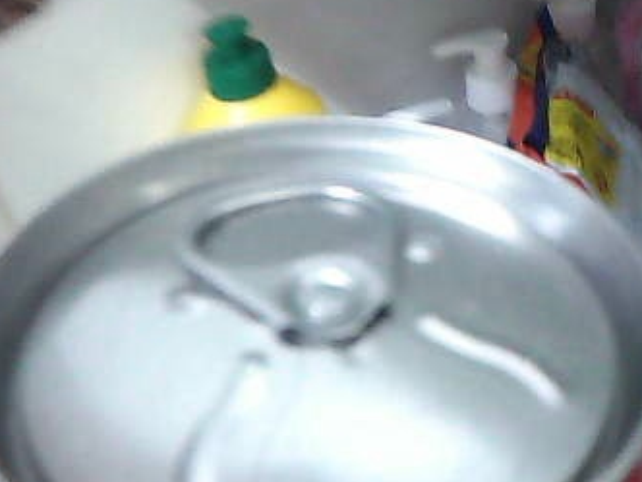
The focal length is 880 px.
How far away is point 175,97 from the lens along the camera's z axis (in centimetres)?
41.1

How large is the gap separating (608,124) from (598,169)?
44 millimetres

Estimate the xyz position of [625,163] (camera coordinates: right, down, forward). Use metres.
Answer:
(0.185, -0.047, 0.520)

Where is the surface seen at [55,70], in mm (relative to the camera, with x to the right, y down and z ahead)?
(-102, -66, 361)

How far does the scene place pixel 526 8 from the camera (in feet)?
1.966

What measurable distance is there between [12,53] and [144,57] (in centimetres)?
6.1

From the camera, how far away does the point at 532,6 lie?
0.603m

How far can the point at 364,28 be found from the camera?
49.7 centimetres

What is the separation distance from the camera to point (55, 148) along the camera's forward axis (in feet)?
1.222

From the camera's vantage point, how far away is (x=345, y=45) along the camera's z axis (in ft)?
1.602

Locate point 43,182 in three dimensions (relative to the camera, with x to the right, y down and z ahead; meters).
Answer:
(-0.111, -0.023, 0.374)

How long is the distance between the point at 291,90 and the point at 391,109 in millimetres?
158

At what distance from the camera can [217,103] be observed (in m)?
0.372

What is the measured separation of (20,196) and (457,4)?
304 mm

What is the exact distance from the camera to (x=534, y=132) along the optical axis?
488mm

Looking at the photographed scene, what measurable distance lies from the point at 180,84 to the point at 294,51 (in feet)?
0.247

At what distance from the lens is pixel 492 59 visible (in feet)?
1.669
